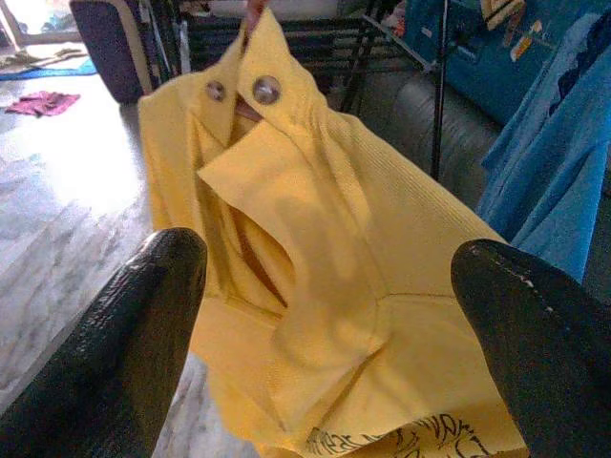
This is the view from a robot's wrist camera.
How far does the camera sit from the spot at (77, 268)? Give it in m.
0.938
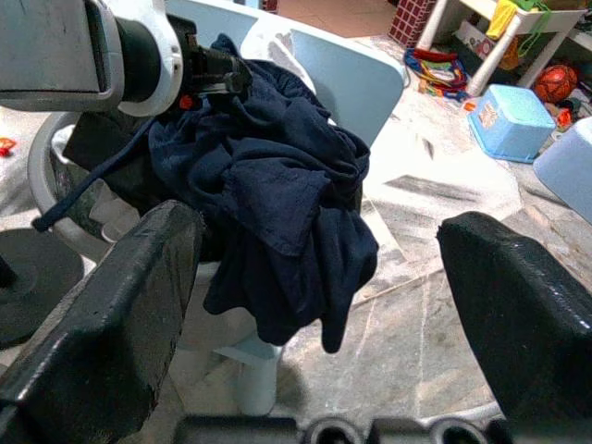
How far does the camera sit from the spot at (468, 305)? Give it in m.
0.088
